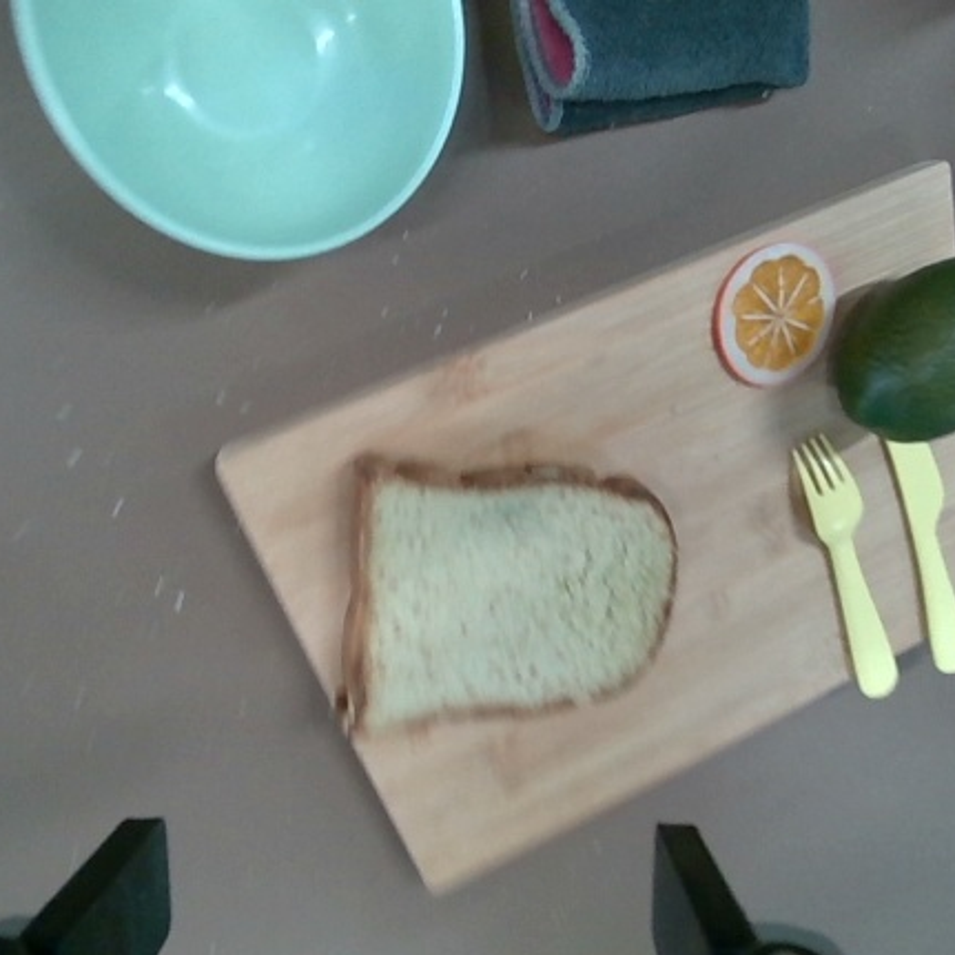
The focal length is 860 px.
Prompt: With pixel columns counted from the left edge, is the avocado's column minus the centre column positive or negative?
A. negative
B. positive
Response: B

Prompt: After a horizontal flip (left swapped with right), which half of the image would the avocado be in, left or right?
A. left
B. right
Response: A

